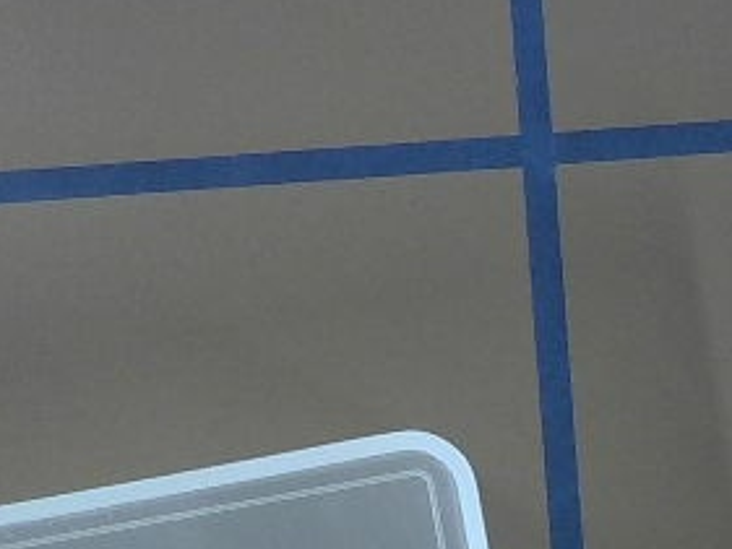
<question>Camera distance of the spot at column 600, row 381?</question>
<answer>14.2 inches</answer>
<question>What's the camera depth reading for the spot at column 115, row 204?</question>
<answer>15.0 inches</answer>
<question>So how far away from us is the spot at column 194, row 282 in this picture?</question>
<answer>14.8 inches</answer>
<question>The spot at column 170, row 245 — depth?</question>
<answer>14.9 inches</answer>
